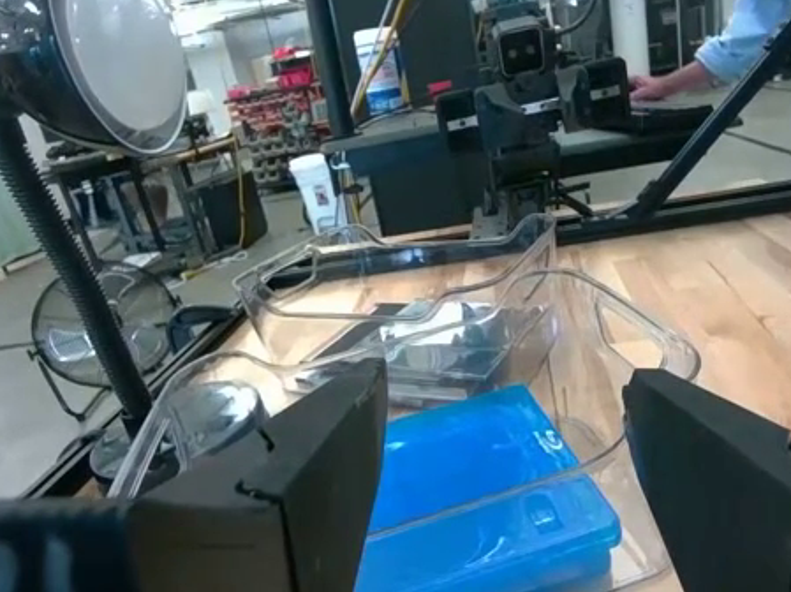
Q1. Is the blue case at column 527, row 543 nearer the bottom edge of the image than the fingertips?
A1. Yes.

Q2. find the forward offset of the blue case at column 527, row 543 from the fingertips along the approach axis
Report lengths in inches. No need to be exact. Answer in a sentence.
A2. Moving straight along its axis, the tool tip reaches the level of the blue case at column 527, row 543 after 4 inches.

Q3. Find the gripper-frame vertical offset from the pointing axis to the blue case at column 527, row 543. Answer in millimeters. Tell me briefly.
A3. The gripper should go 138 millimeters down.

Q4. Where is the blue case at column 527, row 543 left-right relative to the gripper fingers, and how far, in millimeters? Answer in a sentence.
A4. The lateral shift required before the jaws line up with the blue case at column 527, row 543 is 21 millimeters to the right.

